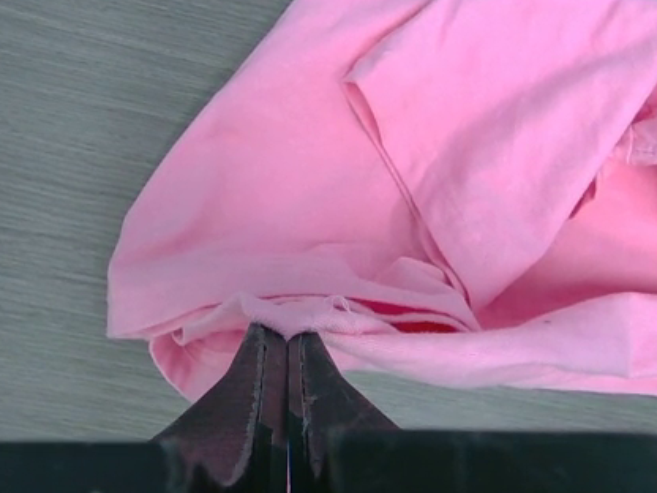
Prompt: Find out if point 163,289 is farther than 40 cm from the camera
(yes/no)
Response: No.

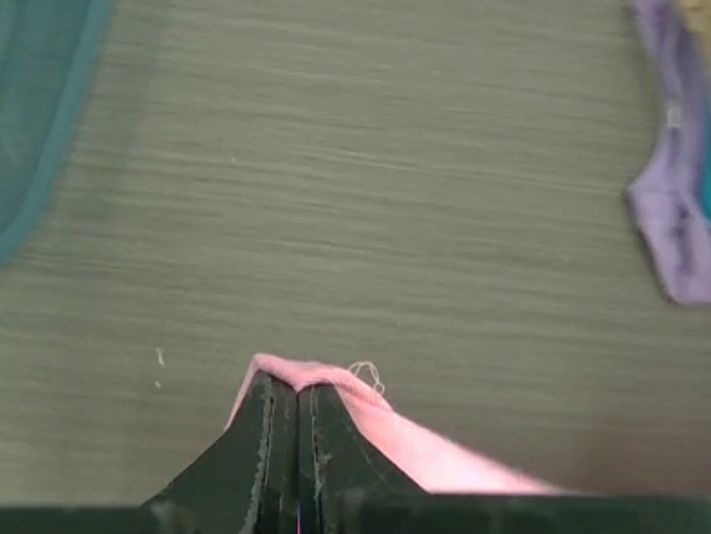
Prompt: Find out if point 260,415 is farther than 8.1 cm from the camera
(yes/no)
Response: Yes.

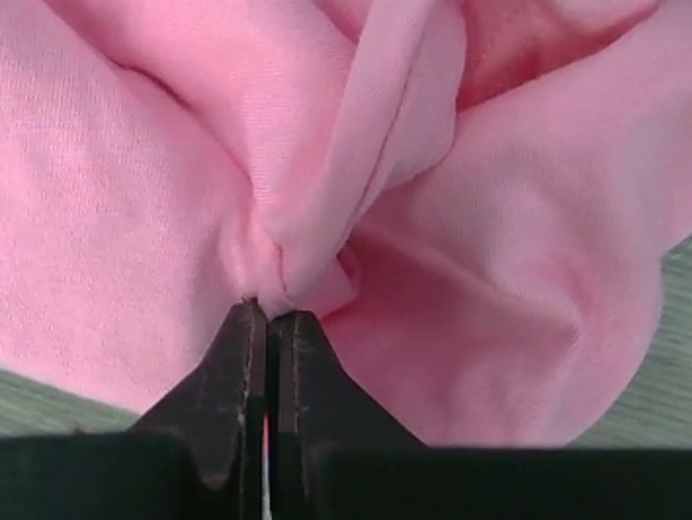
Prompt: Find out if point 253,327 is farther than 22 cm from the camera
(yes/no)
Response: No.

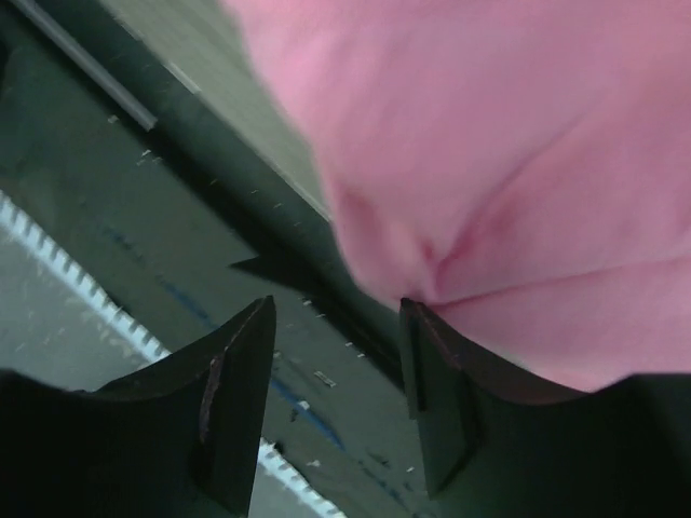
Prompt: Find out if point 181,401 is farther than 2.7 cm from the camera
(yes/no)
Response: Yes.

